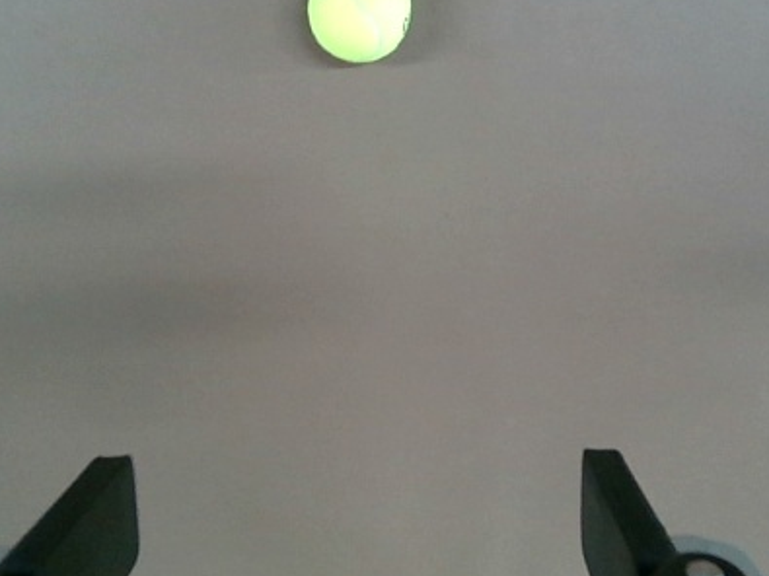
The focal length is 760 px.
The sideways and vertical offset from the gripper's axis to the yellow-green tennis ball is two centimetres to the left and fifteen centimetres up.
Looking down the gripper's axis, the fingertips are behind the yellow-green tennis ball by thirty-two centimetres.
